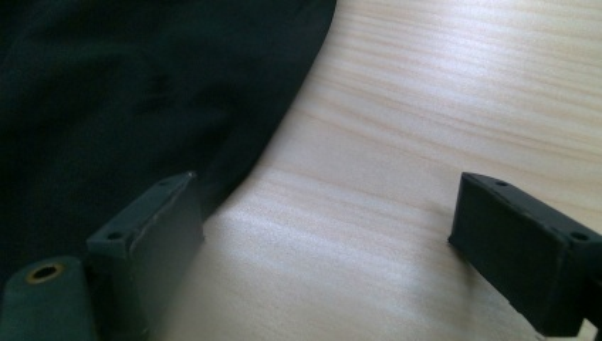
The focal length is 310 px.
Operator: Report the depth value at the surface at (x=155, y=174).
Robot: Approx. 4.5 inches
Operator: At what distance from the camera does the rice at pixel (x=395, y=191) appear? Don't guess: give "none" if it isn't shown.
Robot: none
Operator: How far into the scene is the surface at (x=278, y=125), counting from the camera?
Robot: Approx. 5.2 inches
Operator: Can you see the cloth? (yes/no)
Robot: Yes
